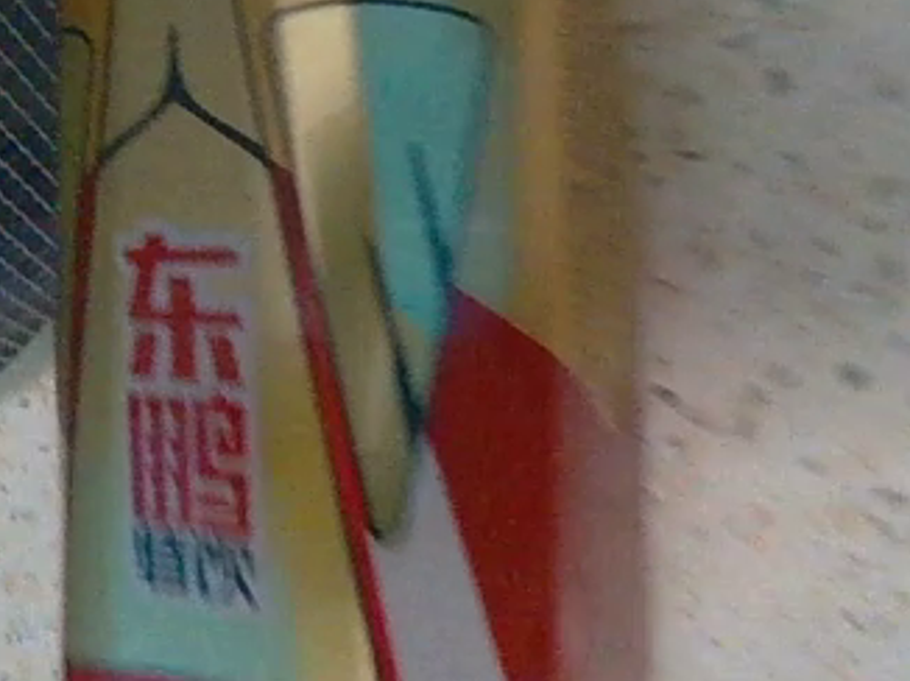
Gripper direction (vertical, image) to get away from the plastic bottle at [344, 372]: down.
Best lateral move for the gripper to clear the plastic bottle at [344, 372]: right.
